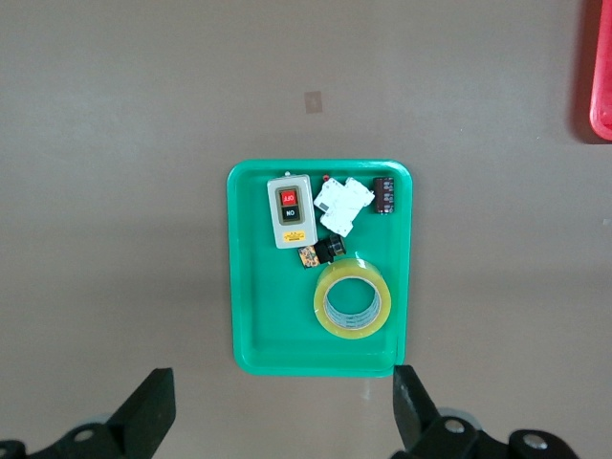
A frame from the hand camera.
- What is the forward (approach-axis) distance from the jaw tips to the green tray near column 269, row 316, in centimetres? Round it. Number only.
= 42
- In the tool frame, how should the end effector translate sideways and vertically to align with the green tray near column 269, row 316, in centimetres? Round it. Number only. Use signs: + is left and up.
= [5, -11]
